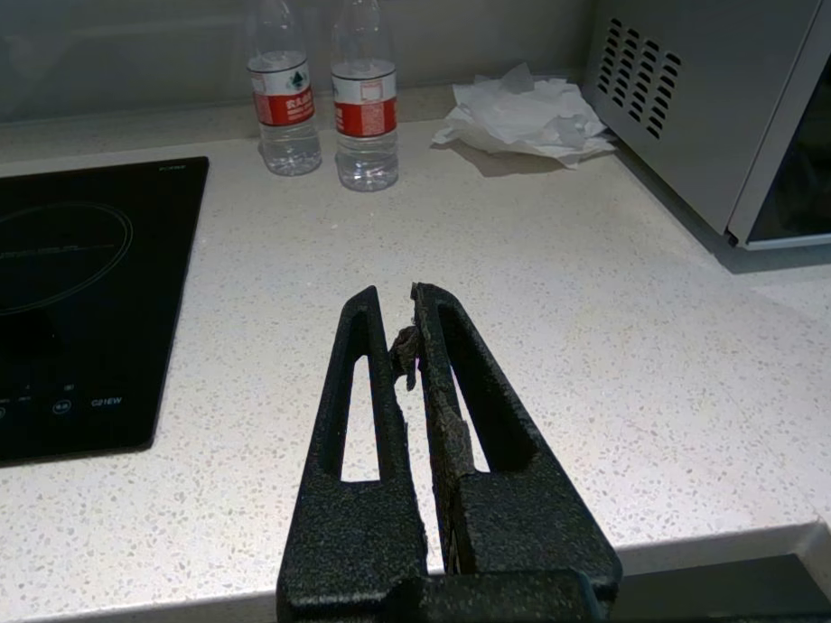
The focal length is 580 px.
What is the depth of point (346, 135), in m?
0.587
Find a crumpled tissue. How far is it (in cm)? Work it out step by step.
Location: (523, 115)
Endpoints: (455, 100), (605, 126)
Size in pixels = sqrt((605 - 455)^2 + (126 - 100)^2) = 152 px
True size: about 17.4 cm
Distance from the camera = focal length * true size / size in pixels = 580 * 17.4 / 152 = 66.4 cm
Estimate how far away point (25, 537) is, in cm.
33.9
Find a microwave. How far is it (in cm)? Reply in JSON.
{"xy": [693, 93], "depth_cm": 49.7}
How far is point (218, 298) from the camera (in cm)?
49.7
